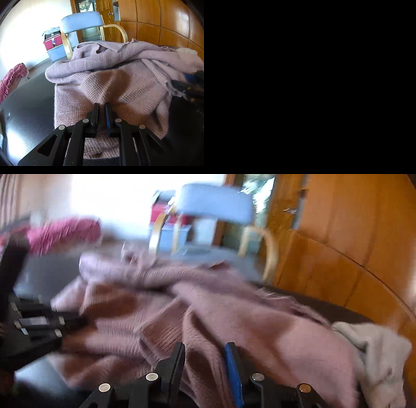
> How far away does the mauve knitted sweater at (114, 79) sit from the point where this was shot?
Roughly 5.2 inches from the viewpoint.
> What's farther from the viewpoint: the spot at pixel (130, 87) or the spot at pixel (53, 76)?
the spot at pixel (53, 76)
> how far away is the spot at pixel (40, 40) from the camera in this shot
56.6 inches.
